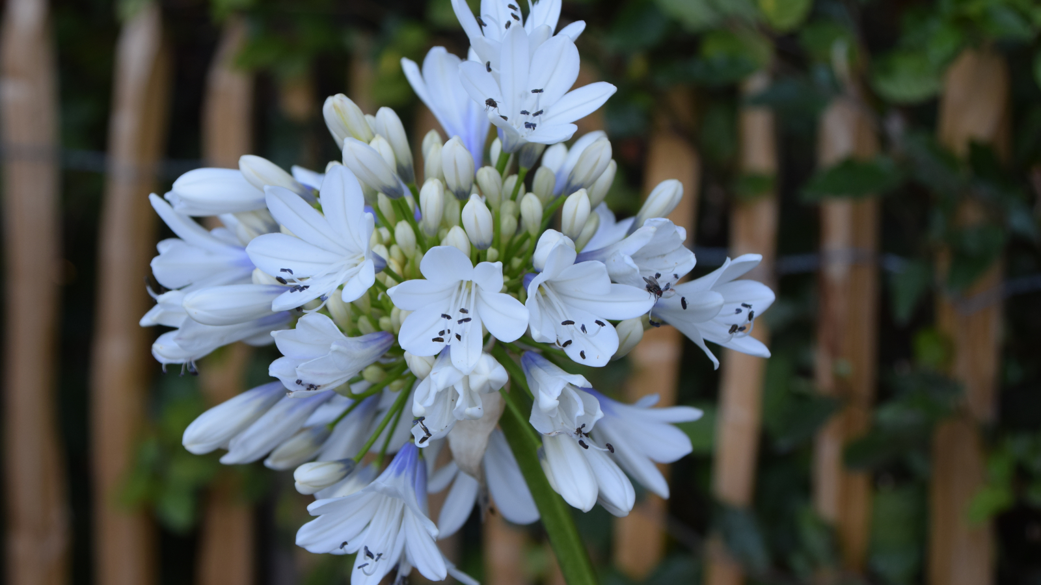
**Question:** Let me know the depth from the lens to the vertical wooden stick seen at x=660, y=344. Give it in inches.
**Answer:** Somewhere near 19.9 in.

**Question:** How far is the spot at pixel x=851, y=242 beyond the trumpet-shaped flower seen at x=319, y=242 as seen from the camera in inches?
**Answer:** The spot at pixel x=851, y=242 is 6.9 in farther back.

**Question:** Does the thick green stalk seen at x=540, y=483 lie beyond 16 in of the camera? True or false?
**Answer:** false

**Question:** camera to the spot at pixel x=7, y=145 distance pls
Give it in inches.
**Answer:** Estimated at 22.4 in.

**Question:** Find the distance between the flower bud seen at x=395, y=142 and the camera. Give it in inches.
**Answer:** I'd say 12.3 in.

